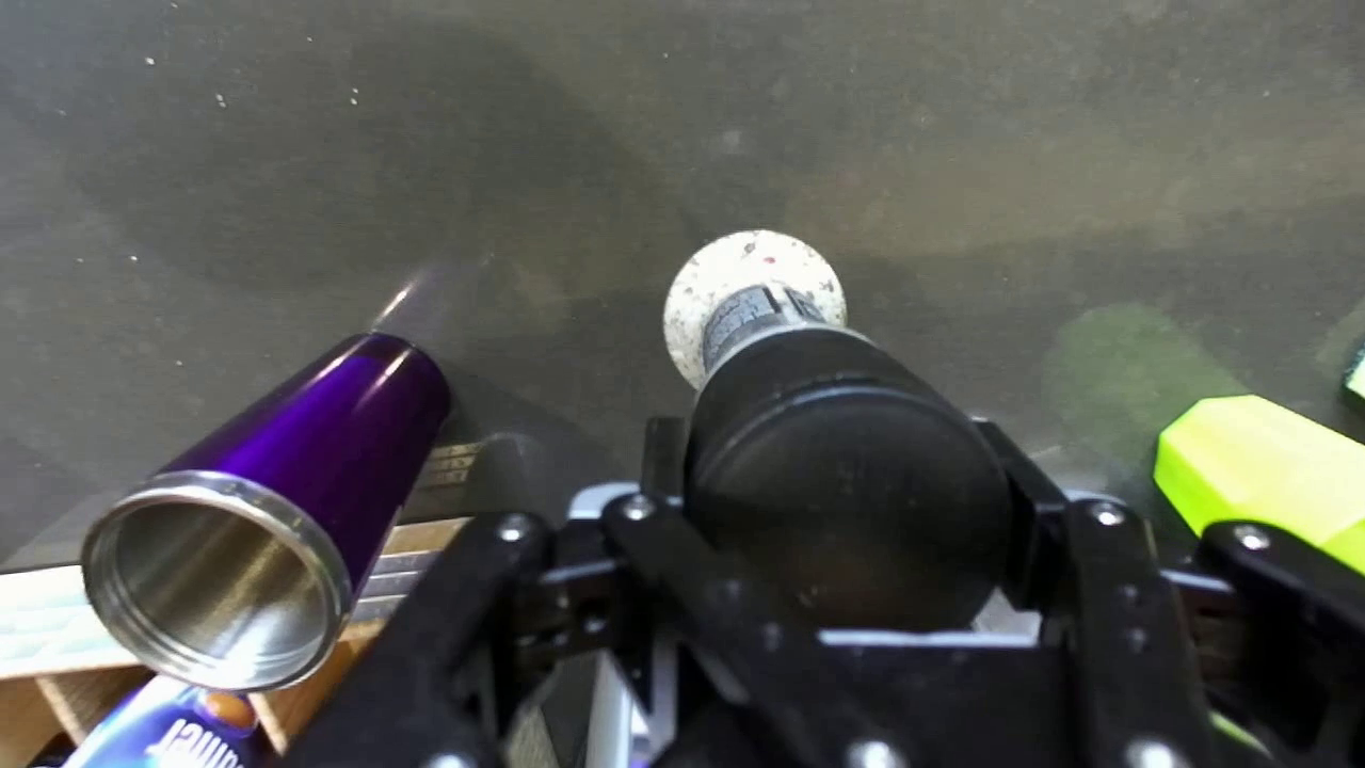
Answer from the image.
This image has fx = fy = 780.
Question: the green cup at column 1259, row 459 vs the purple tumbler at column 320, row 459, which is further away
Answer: The green cup.

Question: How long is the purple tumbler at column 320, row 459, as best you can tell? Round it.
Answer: About 0.16 m.

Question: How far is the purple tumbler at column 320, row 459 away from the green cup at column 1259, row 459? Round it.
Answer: About 0.38 m.

